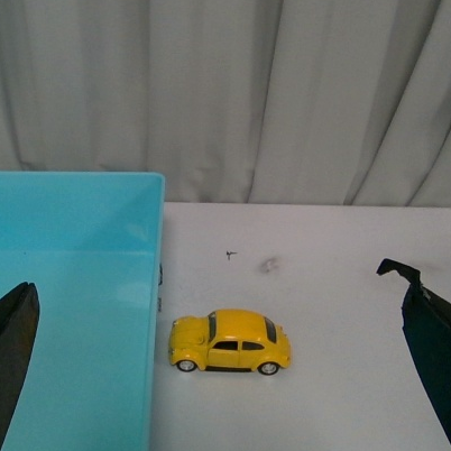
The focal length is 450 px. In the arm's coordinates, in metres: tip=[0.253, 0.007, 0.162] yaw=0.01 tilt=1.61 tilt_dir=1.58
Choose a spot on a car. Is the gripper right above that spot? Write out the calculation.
Car: at (232, 339)
Going straight down, the gripper lands: below the image
Error right in the image ≈ 0.047 m
Error up in the image ≈ 0.186 m
Image right, in the arm's axes = (cos(yaw), sin(yaw)) = (cos(0.01), sin(0.01)) = (1.000, 0.010)
Image up, in the arm's axes = (-sin(yaw), cos(yaw)) = (-0.010, 1.000)
Move = error right * image right + error up * image up = 0.047 * (1.000, 0.010) + 0.186 * (-0.010, 1.000) = (0.045, 0.186) m
Target = tip + move = (0.253, 0.007) + (0.045, 0.186) = (0.298, 0.193) m
Length of the move = sqrt(0.045^2 + 0.186^2) = 0.191 m
Lined up (within 0.02 m)? 0.191 >= 0.02, so no
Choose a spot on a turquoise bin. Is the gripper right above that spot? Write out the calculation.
Turquoise bin: at (77, 235)
Going straight down, the gripper lands: below the image
Error right in the image ≈ -0.108 m
Error up in the image ≈ 0.345 m
Image right, in the arm's axes = (cos(yaw), sin(yaw)) = (cos(0.01), sin(0.01)) = (1.000, 0.010)
Image up, in the arm's axes = (-sin(yaw), cos(yaw)) = (-0.010, 1.000)
Move = error right * image right + error up * image up = -0.108 * (1.000, 0.010) + 0.345 * (-0.010, 1.000) = (-0.111, 0.344) m
Target = tip + move = (0.253, 0.007) + (-0.111, 0.344) = (0.142, 0.351) m
Length of the move = sqrt((-0.111)^2 + 0.344^2) = 0.361 m
Lined up (within 0.02 m)? 0.361 >= 0.02, so no
